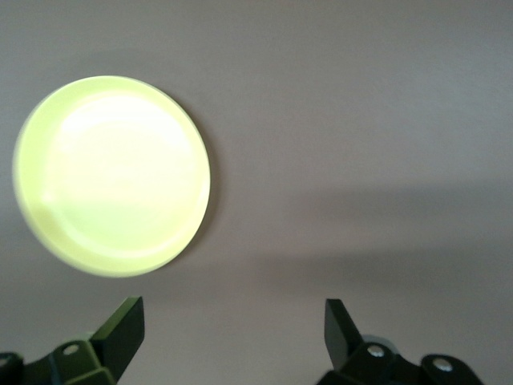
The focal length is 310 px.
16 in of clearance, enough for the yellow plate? Yes.
